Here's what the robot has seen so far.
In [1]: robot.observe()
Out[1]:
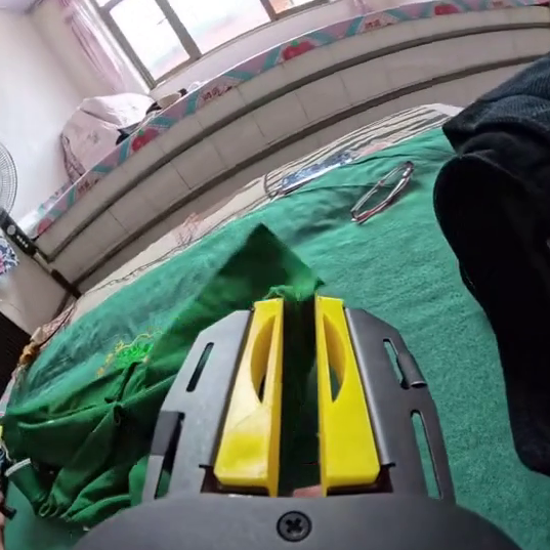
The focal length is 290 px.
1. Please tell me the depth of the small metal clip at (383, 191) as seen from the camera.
Around 51.7 cm
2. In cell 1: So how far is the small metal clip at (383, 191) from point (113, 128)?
Around 259.5 cm
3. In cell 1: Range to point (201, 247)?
Around 70.7 cm
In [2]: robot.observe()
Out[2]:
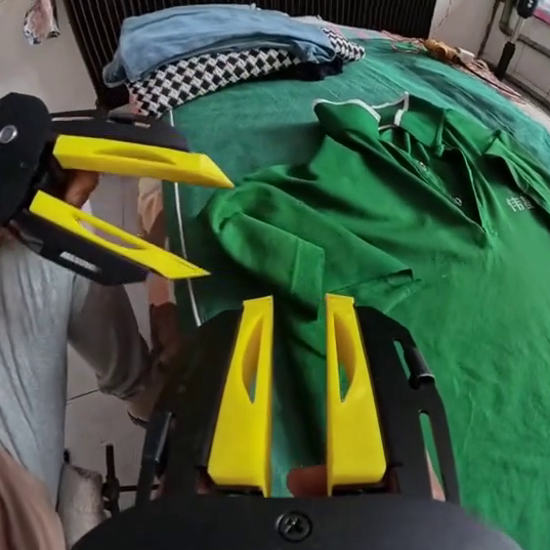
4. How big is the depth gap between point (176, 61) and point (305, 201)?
Around 16.4 cm
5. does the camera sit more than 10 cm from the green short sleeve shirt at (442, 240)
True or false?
True
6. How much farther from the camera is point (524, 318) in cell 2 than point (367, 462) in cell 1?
17.7 cm
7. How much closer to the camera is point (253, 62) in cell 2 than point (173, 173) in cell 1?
101.0 cm
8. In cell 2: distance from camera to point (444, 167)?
Around 34.8 cm
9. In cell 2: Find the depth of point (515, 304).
Around 24.2 cm
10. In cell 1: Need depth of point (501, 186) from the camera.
Around 13.1 cm
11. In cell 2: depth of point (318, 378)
Around 21.1 cm
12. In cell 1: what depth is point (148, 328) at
Around 60.4 cm
